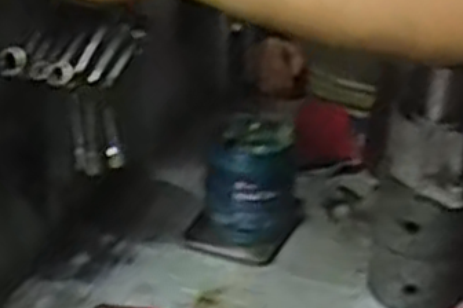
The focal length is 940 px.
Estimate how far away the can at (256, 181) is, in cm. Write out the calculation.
Opposite edges: (250, 114), (250, 248)
Real size: about 13.9 cm
Size in pixels = 248 - 114 = 134 px
Distance from the camera = focal length * real size / size in pixels = 940 * 13.9 / 134 = 97.5 cm
